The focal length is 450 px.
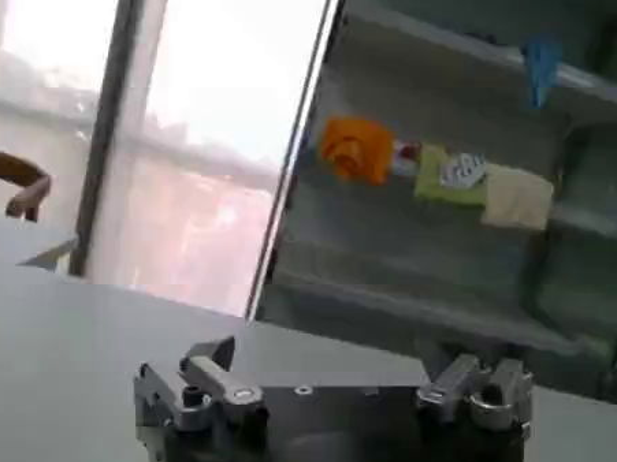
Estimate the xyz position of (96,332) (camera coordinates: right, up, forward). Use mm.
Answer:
(-230, -110, 481)

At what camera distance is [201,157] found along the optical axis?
1.709 m

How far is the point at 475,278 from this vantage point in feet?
5.355

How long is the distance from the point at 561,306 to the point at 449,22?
101.0cm

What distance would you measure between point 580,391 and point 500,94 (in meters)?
0.939

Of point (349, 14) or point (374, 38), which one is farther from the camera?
point (374, 38)

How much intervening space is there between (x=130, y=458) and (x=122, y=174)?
1.562 m

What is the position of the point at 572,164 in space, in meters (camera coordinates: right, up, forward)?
(0.907, 0.228, 1.561)

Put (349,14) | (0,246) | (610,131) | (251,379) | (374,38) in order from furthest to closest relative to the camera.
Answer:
(610,131)
(374,38)
(349,14)
(0,246)
(251,379)

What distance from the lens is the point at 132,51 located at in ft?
5.432

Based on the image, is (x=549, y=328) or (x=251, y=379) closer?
(x=251, y=379)

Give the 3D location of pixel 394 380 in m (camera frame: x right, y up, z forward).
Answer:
(0.109, -0.191, 0.574)

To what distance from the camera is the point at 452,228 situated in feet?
5.231

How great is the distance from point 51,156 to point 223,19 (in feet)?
2.737

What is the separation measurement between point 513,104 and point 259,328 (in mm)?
1333

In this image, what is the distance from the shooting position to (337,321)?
1.588 meters

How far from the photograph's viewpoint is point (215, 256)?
1.760m

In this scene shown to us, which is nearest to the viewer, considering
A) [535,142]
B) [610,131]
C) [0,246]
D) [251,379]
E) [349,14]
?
[251,379]

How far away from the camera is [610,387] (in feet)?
3.966

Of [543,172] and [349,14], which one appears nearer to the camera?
[349,14]

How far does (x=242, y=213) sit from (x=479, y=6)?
3.629 ft

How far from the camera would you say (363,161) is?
1.142m

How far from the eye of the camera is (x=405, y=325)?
1.610 m
